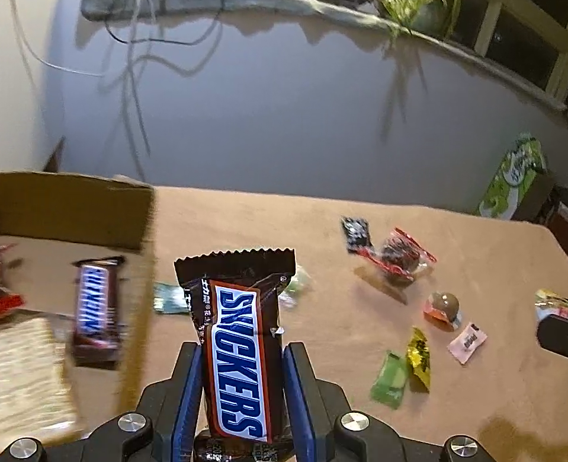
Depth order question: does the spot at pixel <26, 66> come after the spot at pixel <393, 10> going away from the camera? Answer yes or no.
No
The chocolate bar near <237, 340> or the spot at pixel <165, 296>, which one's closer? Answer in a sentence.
That would be the chocolate bar near <237, 340>.
